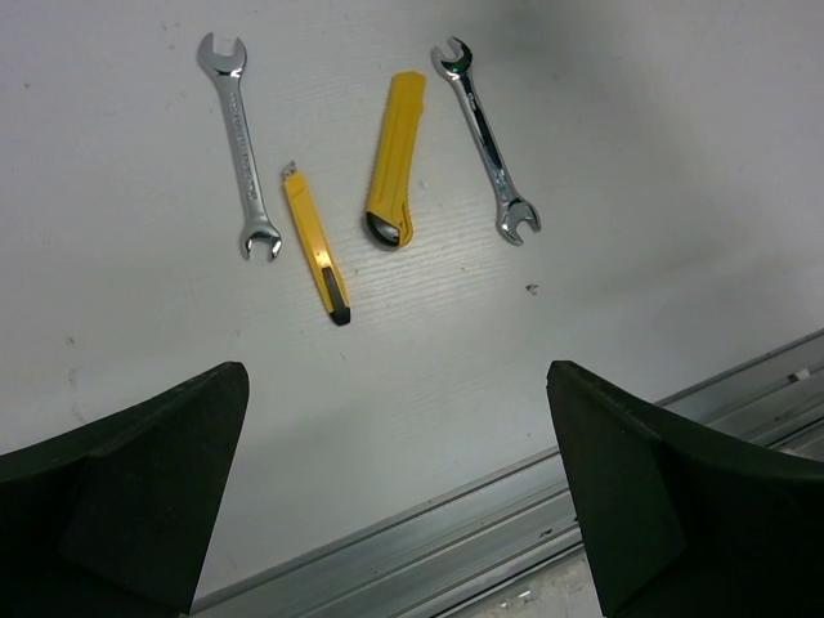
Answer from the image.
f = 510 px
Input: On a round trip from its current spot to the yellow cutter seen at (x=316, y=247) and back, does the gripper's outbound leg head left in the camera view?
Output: Yes
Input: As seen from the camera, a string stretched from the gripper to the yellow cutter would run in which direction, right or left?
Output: Left
